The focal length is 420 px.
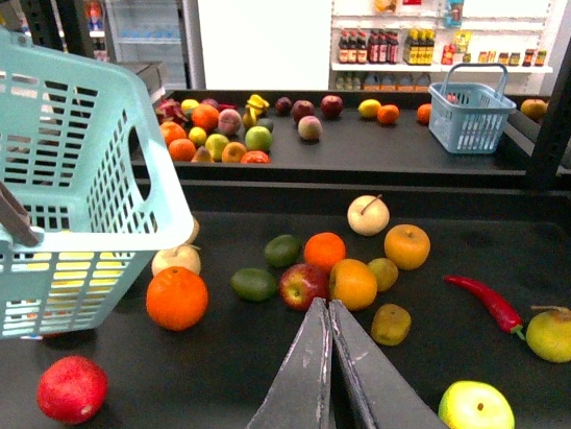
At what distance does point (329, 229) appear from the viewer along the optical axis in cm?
93.2

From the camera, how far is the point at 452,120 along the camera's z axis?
1309 mm

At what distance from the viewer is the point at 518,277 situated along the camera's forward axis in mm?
785

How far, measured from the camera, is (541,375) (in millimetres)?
586

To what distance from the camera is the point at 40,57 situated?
0.450 m

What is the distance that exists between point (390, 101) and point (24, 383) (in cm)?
165.7

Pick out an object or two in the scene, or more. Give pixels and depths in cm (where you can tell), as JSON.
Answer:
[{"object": "orange", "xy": [177, 299], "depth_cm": 63.3}, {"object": "black shelf tray", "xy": [267, 380]}, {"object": "red apple", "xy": [304, 286], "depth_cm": 67.5}, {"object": "red chili", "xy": [488, 301], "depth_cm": 70.5}, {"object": "light-blue basket", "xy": [59, 174], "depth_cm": 55.0}, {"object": "red pomegranate-like fruit", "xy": [70, 389], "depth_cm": 50.5}]

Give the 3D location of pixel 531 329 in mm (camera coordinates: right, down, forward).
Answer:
(379, 176, 626)

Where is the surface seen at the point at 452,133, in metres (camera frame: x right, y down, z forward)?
(0.539, -0.262, 1.329)

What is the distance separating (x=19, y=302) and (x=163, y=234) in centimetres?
15.4

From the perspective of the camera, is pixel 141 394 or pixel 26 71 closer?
pixel 26 71

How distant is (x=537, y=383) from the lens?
1.884 ft

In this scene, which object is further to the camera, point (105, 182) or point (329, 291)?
point (329, 291)

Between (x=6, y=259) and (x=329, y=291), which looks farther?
(x=329, y=291)

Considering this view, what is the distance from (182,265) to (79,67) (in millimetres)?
360

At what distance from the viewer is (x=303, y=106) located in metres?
1.638

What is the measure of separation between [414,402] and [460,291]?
753mm

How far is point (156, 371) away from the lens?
598mm
